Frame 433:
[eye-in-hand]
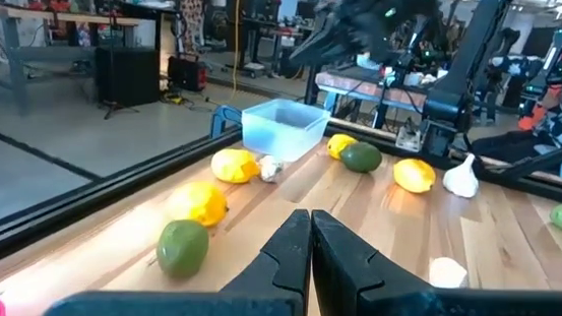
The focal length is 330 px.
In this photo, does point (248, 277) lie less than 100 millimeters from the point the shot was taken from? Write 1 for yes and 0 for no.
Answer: 1
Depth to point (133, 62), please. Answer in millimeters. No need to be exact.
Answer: It's about 3449 millimeters away.
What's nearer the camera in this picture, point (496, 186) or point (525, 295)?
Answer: Point (525, 295) is closest.
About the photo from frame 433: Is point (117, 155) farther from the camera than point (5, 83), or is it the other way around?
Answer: I'd go with point (5, 83).
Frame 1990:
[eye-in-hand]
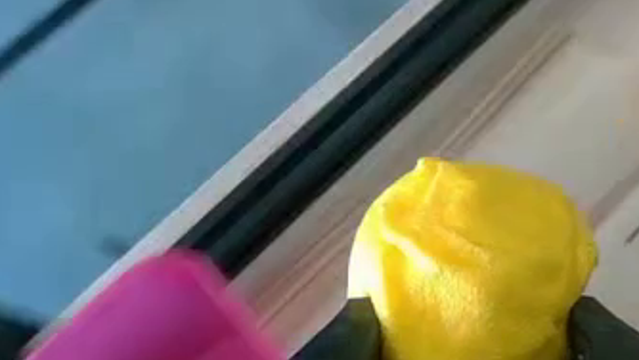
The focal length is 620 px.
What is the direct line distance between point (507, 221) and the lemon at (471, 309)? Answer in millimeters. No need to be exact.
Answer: I'd say 15 millimeters.
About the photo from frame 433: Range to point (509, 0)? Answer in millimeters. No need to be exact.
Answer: The camera is 595 millimeters from point (509, 0).
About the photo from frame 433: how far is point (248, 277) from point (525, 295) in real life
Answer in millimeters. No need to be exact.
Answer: approx 43 millimeters
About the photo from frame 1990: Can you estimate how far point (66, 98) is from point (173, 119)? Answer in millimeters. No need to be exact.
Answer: Around 297 millimeters.
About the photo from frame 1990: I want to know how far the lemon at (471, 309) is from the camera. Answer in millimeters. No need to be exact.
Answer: Somewhere near 87 millimeters.
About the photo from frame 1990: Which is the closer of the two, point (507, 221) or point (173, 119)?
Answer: Closer: point (507, 221)
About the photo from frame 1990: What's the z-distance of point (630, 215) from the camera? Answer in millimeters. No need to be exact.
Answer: Maybe 229 millimeters.
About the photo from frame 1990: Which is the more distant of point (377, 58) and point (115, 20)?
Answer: I think point (115, 20).
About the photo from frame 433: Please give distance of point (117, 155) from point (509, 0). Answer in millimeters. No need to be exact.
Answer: 2459 millimeters
